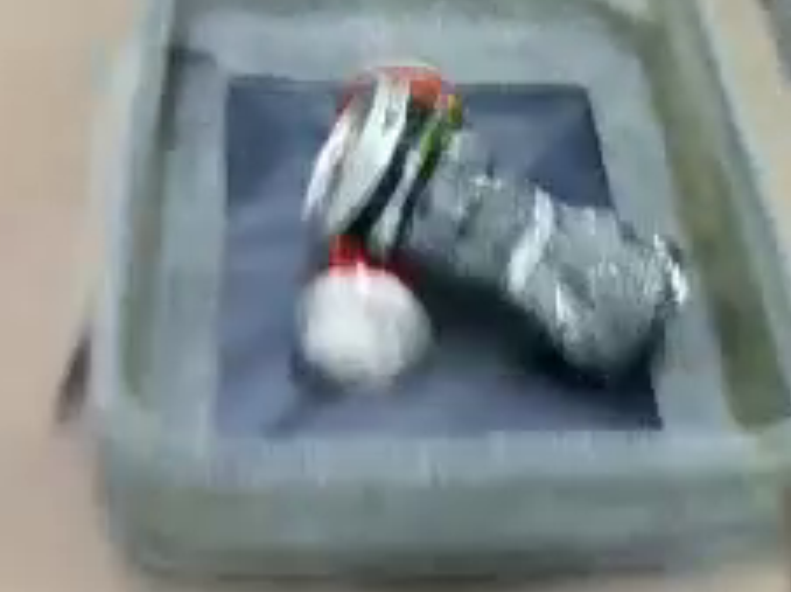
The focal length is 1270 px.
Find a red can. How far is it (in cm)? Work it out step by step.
Location: (358, 331)
Endpoints: (307, 292), (414, 364)
Span in the image = sqrt((414 - 307)^2 + (364 - 292)^2) = 129 px
Real span ≈ 4.4 cm
Depth = focal length * real span / span in the image = 1270 * 4.4 / 129 = 43.3 cm
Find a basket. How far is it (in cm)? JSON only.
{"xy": [456, 499], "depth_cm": 35.1}
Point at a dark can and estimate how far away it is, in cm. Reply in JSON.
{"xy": [558, 260], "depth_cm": 43.9}
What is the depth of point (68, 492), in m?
0.426
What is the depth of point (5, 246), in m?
0.490
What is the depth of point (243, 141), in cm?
52.5
